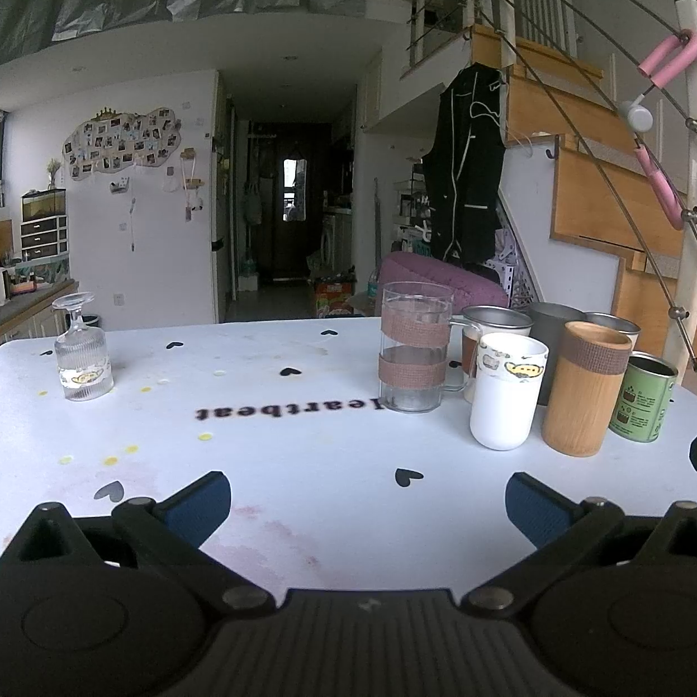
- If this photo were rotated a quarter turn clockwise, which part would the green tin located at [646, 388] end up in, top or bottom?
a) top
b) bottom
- b) bottom
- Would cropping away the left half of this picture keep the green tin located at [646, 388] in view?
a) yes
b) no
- a) yes
